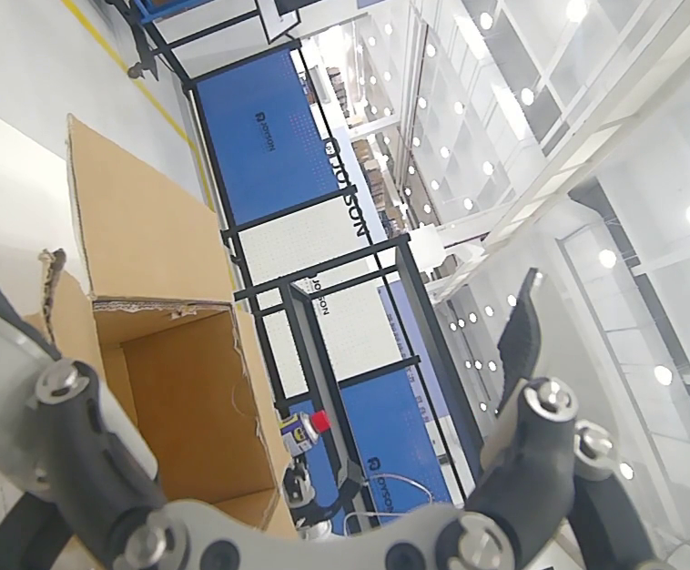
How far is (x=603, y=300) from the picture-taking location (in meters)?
5.37

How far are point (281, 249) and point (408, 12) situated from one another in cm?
282.0

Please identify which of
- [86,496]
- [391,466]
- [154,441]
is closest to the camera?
[86,496]

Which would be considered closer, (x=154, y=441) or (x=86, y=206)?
(x=86, y=206)

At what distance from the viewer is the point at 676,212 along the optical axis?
15.118 ft

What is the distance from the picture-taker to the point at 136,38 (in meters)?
2.74

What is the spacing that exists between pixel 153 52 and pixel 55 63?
1.51 metres

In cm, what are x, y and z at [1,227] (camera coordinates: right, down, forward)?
(-33.0, -5.4, 38.7)

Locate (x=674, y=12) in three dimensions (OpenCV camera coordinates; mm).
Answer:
(3186, -2614, 4023)

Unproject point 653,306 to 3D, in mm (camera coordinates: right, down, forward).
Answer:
(3521, 243, 5116)

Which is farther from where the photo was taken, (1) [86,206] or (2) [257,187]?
(2) [257,187]

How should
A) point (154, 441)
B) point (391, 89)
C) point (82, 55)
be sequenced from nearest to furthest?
point (154, 441) < point (82, 55) < point (391, 89)

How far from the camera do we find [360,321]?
3.32 m

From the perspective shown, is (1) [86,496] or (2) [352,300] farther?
(2) [352,300]

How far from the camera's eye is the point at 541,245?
582.9cm

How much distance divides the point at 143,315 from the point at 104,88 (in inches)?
93.02

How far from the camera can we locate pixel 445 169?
535.3cm

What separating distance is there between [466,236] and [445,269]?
1.620ft

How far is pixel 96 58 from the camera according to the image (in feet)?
7.12

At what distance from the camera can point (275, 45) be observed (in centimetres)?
367.0

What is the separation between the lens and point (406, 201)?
5319 mm

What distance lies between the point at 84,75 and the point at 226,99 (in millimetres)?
1839

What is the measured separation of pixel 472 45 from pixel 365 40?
1163 mm
